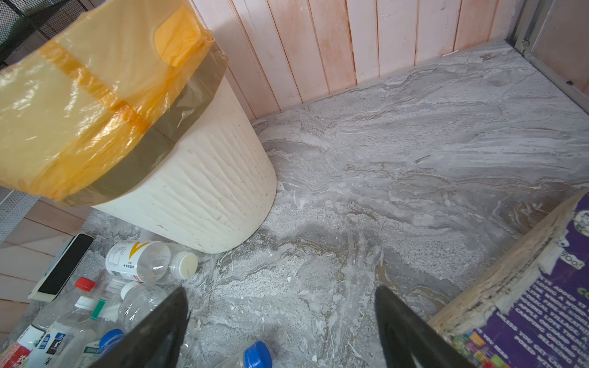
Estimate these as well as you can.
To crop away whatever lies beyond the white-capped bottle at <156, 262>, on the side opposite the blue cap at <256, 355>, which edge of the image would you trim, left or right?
left
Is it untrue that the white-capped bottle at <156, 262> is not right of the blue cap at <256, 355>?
no
